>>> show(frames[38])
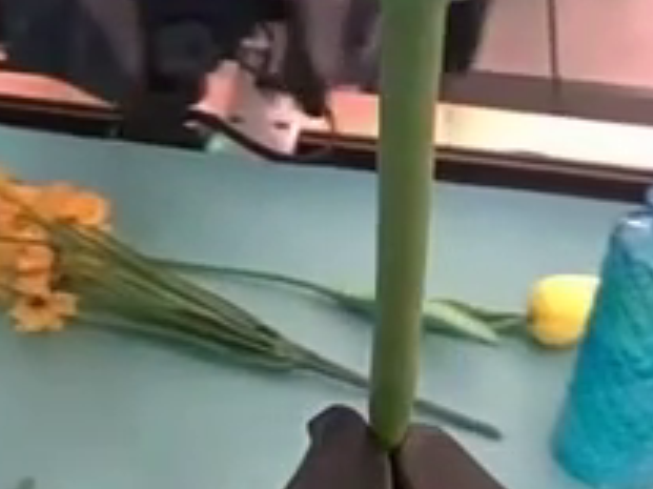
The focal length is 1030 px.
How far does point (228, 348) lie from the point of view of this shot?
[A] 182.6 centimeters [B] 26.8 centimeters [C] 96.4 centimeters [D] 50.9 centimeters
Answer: [D] 50.9 centimeters
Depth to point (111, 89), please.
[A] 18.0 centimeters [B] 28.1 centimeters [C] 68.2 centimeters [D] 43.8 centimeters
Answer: [B] 28.1 centimeters
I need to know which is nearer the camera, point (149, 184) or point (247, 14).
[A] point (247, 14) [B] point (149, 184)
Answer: [A] point (247, 14)
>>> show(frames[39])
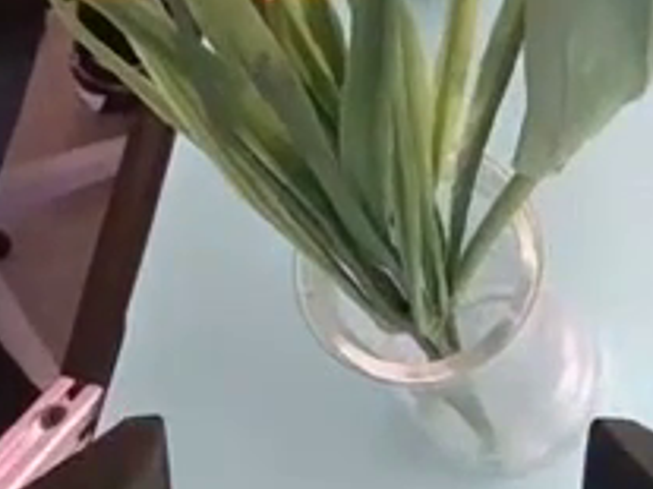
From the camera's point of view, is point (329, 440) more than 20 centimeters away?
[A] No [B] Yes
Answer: [B] Yes
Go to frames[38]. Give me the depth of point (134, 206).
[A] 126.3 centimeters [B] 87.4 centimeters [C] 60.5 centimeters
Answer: [C] 60.5 centimeters
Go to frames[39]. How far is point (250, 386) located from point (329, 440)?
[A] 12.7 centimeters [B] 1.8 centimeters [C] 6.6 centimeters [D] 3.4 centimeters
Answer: [D] 3.4 centimeters
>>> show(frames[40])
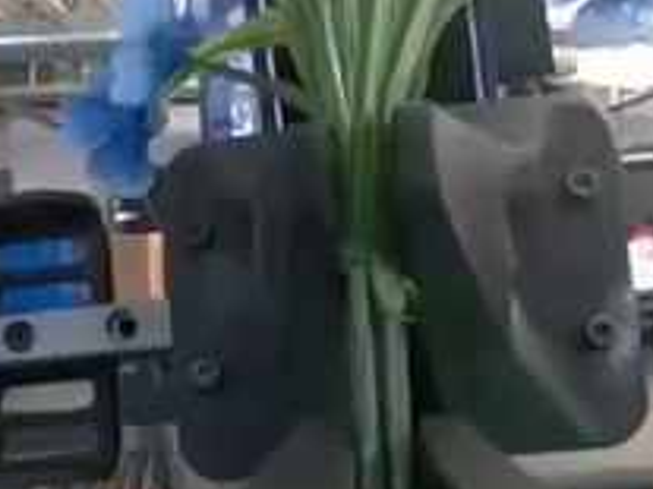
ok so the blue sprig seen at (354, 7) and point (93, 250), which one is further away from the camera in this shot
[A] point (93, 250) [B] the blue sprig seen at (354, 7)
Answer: [A] point (93, 250)
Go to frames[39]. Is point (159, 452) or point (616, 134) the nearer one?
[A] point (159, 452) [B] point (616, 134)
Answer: [A] point (159, 452)
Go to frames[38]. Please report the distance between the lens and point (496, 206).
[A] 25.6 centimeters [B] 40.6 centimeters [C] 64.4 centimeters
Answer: [C] 64.4 centimeters
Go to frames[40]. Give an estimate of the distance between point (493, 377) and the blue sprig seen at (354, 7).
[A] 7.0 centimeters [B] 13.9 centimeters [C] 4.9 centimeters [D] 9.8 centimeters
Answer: [C] 4.9 centimeters
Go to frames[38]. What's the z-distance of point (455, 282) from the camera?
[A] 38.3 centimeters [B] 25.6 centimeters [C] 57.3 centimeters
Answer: [C] 57.3 centimeters
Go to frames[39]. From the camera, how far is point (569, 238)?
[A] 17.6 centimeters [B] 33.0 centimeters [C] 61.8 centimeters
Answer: [B] 33.0 centimeters
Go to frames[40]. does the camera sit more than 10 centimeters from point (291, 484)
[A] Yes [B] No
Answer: [B] No
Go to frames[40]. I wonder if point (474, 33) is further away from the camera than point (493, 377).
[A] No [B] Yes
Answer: [B] Yes
